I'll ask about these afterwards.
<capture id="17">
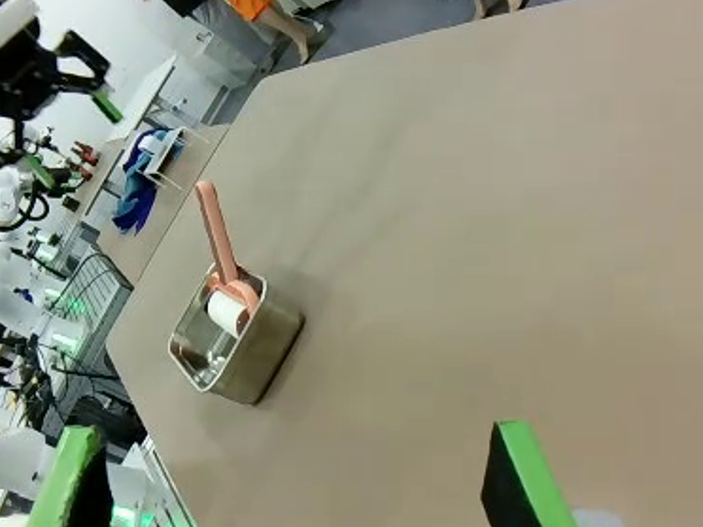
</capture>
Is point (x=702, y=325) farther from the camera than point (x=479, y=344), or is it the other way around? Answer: As for point (x=702, y=325) and point (x=479, y=344), the farther away is point (x=479, y=344).
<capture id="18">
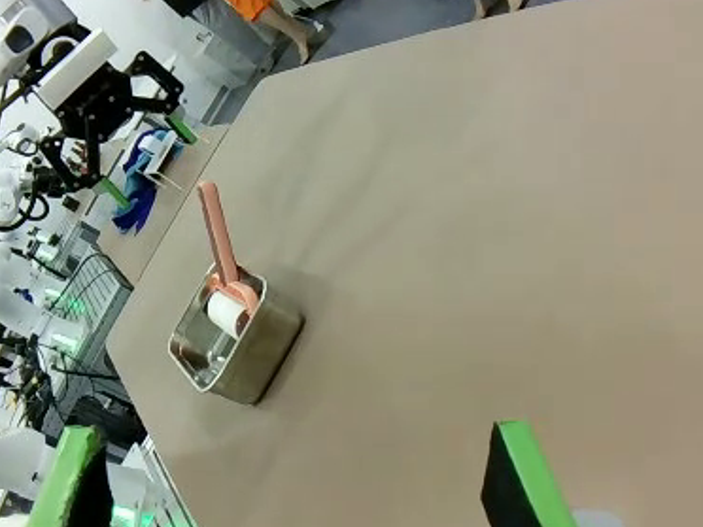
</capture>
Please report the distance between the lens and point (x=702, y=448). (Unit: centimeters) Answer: Point (x=702, y=448) lies at roughly 29.7 centimeters from the camera.
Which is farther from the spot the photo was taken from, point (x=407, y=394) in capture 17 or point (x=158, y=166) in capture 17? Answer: Of point (x=407, y=394) in capture 17 and point (x=158, y=166) in capture 17, the more distant from the viewpoint is point (x=158, y=166) in capture 17.
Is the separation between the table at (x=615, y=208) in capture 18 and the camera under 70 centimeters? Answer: yes
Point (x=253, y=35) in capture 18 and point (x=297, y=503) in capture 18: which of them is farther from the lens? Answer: In terms of distance to the camera, between point (x=253, y=35) in capture 18 and point (x=297, y=503) in capture 18 the larger belongs to point (x=253, y=35) in capture 18.
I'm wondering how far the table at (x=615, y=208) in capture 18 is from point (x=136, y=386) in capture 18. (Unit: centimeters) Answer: The Euclidean distance from point (x=136, y=386) in capture 18 to the table at (x=615, y=208) in capture 18 measures 75.0 centimeters.
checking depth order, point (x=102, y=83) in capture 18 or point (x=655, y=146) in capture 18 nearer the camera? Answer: For point (x=102, y=83) in capture 18 versus point (x=655, y=146) in capture 18, closer to the camera is point (x=655, y=146) in capture 18.
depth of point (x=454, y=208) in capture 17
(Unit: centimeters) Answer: Judging by eye, point (x=454, y=208) in capture 17 is 56.6 centimeters from the camera.
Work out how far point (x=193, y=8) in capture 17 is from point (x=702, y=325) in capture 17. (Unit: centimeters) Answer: Measured point to point, point (x=193, y=8) in capture 17 and point (x=702, y=325) in capture 17 are 433.3 centimeters apart.
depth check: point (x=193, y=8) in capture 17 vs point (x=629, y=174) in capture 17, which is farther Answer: For point (x=193, y=8) in capture 17 versus point (x=629, y=174) in capture 17, the deeper object is point (x=193, y=8) in capture 17.
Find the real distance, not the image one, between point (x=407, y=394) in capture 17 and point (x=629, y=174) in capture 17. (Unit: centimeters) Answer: In the real scene, point (x=407, y=394) in capture 17 and point (x=629, y=174) in capture 17 are separated by 22.0 centimeters, point to point.
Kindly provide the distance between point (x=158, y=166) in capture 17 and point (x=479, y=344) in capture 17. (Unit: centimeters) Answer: The 3D distance between point (x=158, y=166) in capture 17 and point (x=479, y=344) in capture 17 comes to 212.9 centimeters.
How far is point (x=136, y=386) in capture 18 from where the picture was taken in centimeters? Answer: The camera is separated from point (x=136, y=386) in capture 18 by 95.5 centimeters.
